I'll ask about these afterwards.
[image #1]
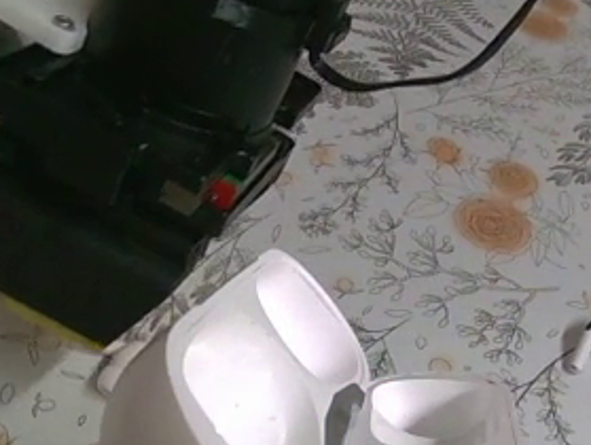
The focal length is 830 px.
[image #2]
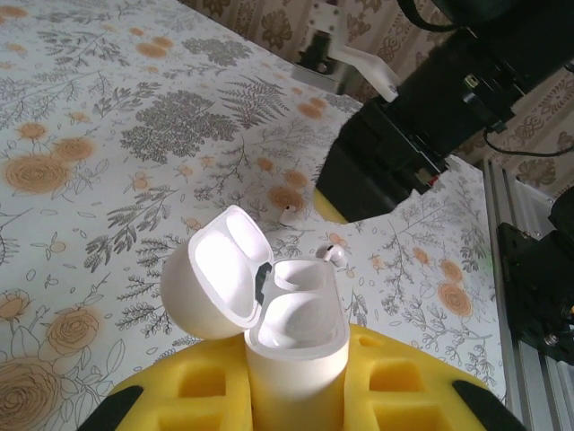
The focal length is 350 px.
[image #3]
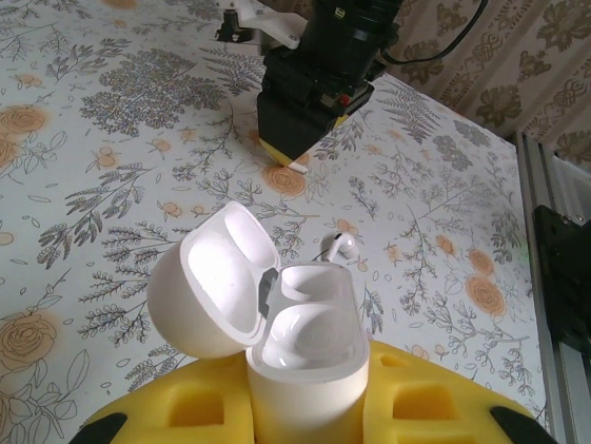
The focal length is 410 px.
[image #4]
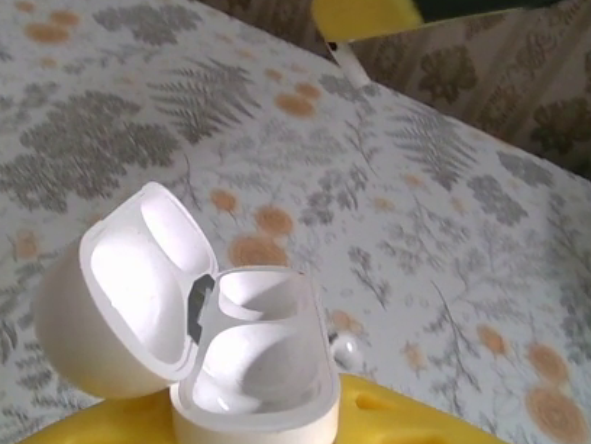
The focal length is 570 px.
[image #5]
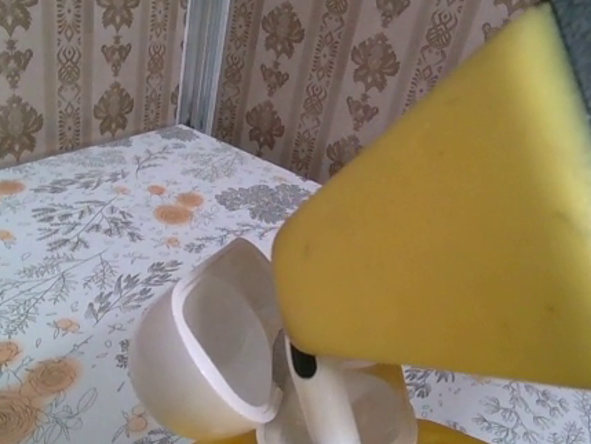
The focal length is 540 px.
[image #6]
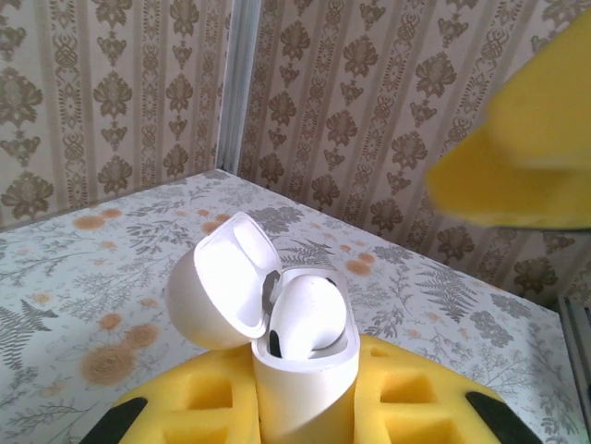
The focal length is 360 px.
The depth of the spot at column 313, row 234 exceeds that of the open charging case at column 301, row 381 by 58 cm.
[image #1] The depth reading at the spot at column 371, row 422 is 9 cm.
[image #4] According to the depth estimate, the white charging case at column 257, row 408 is 7 cm from the camera.
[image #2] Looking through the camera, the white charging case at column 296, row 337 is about 7 cm away.
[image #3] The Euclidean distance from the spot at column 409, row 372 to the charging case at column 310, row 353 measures 2 cm.
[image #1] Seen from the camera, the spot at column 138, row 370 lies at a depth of 7 cm.
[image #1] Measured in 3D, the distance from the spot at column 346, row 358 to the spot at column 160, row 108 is 14 cm.
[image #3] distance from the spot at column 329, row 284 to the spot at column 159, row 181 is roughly 24 cm
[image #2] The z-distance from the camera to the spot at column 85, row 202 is 28 cm.
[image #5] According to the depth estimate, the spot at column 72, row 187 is 57 cm from the camera.
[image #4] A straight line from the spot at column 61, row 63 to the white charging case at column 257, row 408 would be 47 cm long.
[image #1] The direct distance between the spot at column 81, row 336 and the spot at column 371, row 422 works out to 18 cm.
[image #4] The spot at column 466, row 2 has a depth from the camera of 16 cm.
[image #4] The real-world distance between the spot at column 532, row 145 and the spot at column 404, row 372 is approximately 45 cm.
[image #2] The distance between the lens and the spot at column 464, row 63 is 19 cm.
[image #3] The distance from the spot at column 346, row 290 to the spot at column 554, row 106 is 68 cm.
